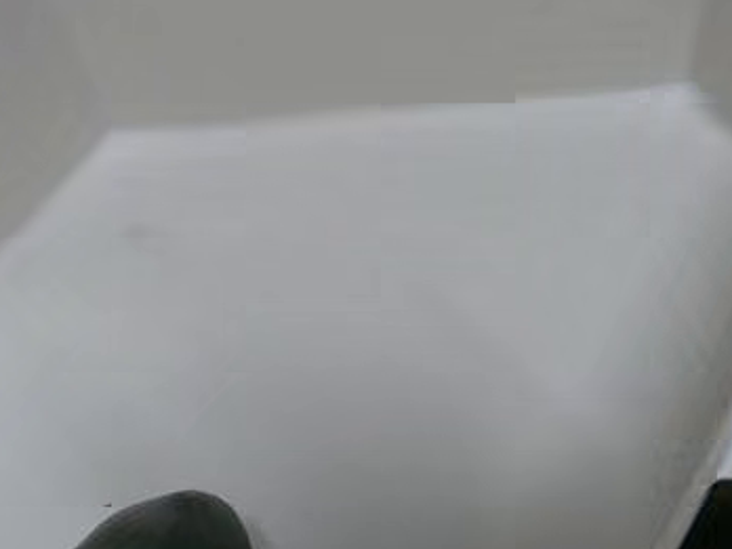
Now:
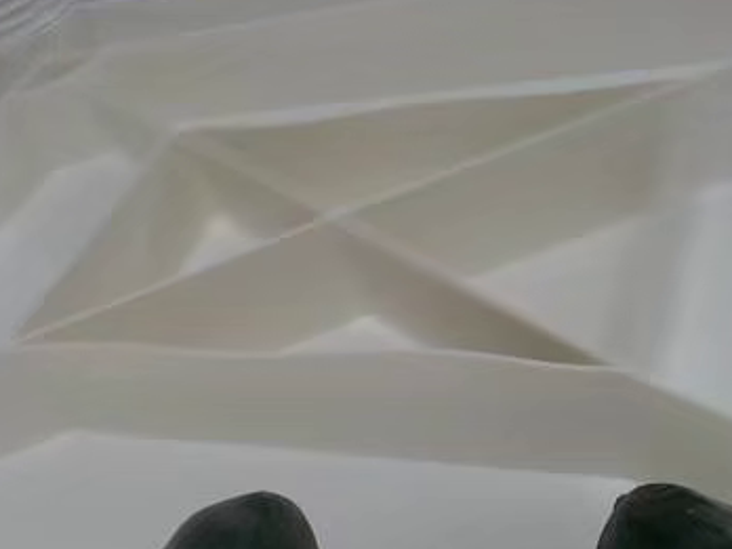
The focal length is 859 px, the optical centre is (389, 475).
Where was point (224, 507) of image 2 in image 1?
on the gripper
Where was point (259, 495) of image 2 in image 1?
on the gripper
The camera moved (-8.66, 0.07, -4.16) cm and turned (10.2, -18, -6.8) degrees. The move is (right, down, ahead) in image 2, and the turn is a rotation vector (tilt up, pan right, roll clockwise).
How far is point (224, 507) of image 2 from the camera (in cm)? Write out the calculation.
Match in image 1: it moves with the camera, so can't triangulate
Estimated depth ≈ 9.1 cm
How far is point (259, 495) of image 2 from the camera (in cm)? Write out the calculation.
Match in image 1: it moves with the camera, so can't triangulate
Estimated depth ≈ 9.6 cm
